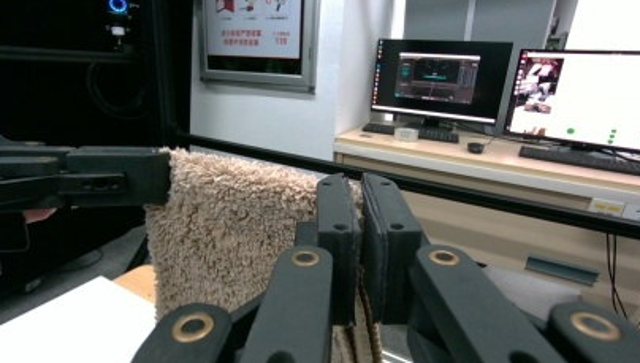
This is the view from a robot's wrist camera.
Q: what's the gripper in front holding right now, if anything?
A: it's pinching a fluffy tan cloth.
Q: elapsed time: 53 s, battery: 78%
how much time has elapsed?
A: 53 seconds have elapsed.
Q: The towel at [225, 229] and the surface at [224, 135]: which of them is farther from the lens?
A: surface at [224, 135]
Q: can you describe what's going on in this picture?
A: a fluffy tan cloth is stretched between two black robot grippers, one at the left and one in the foreground. behind them there's a desk with two monitors and keyboards, and a framed poster hangs on the wall. a black bar runs across the scene in front of the desk.
Q: Say how far the surface at [474, 13] is from the towel at [225, 229]. In m, please. Just the number.
A: 1.9
Q: Give me the depth of the surface at [179, 76]. In m, please. Just the number.
A: 1.5
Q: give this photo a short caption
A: robot grippers at work near a computer desk
